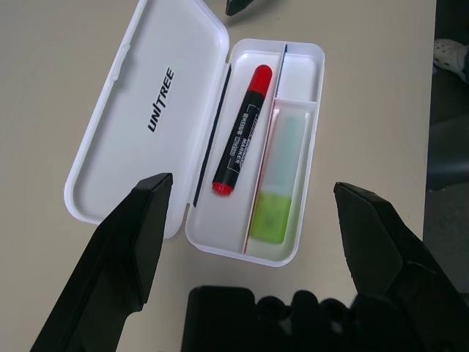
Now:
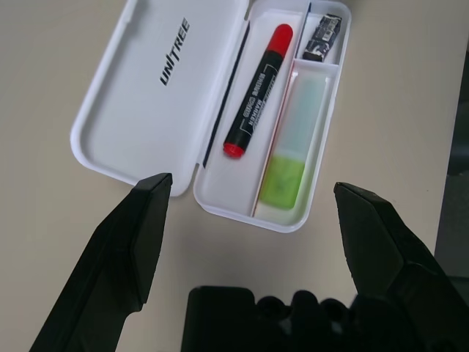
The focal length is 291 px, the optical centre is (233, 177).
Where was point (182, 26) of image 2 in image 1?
[166, 75]
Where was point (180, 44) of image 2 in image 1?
[166, 91]
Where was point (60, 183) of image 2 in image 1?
[52, 229]
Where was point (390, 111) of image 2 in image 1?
[368, 143]
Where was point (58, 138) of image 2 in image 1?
[50, 183]
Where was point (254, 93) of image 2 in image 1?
[239, 132]
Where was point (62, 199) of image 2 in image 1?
[55, 245]
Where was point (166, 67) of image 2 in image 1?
[153, 114]
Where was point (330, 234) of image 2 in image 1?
[320, 265]
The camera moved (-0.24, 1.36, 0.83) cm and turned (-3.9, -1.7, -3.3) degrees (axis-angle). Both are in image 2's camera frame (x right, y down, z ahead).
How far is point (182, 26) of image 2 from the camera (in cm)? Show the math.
Same point in image 1: (166, 75)
Lens distortion: small
Without the rotation = (166, 75) rotated by (3.9, 1.7, 3.3) degrees = (180, 49)
Parallax in y = 49 - 26 = 23 px
Pixels from centre = 49 - 177 = -128 px
Depth = (focal length * move down - pixels from centre * move ahead) / parallax = (291 * 1.36 - (-128) * 0.83) / 23 = (395.76 - (-106.24)) / 23 = 502 / 23 = 21.8 cm
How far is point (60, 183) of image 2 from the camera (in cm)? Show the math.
Same point in image 1: (52, 229)
Lens distortion: small
Without the rotation = (52, 229) rotated by (3.9, 1.7, 3.3) degrees = (63, 198)
Parallax in y = 198 - 183 = 15 px
Pixels from centre = 198 - 177 = 21 px
Depth = (focal length * move down - pixels from centre * move ahead) / parallax = (291 * 1.36 - 21 * 0.83) / 15 = (395.76 - 17.43) / 15 = 378.33 / 15 = 25.2 cm
